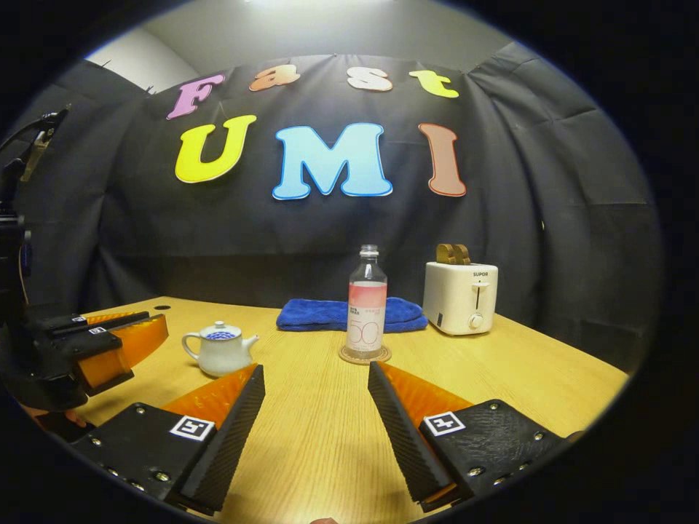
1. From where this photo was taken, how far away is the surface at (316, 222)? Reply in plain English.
Measured from the camera, the surface at (316, 222) is 64.9 cm away.
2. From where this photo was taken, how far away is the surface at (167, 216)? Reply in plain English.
Measured from the camera, the surface at (167, 216) is 60.6 cm away.
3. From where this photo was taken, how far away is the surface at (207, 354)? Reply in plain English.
Measured from the camera, the surface at (207, 354) is 23.8 cm away.
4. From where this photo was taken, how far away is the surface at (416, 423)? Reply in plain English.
Measured from the camera, the surface at (416, 423) is 7.2 cm away.
